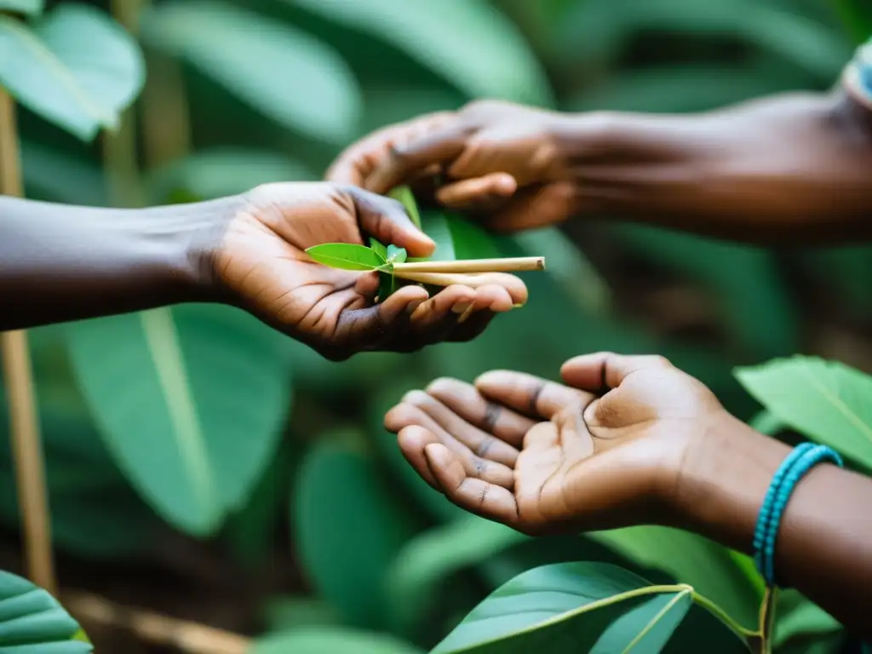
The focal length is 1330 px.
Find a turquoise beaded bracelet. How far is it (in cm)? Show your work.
Location: (782, 499)
Edge pixels: (757, 569), (811, 443)
Size in pixels = sqrt((811 - 757)^2 + (569 - 443)^2) = 137 px
Actual size ≈ 6.3 cm
Distance from the camera = focal length * actual size / size in pixels = 1330 * 6.3 / 137 = 61.2 cm
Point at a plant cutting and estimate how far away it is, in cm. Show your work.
Location: (421, 266)
Edge pixels: (307, 249), (543, 266)
Size in pixels = sqrt((543 - 307)^2 + (266 - 249)^2) = 237 px
Actual size ≈ 12.4 cm
Distance from the camera = focal length * actual size / size in pixels = 1330 * 12.4 / 237 = 69.6 cm
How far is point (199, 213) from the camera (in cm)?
75.2
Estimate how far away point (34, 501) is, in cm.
94.2
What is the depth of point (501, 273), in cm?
69.9
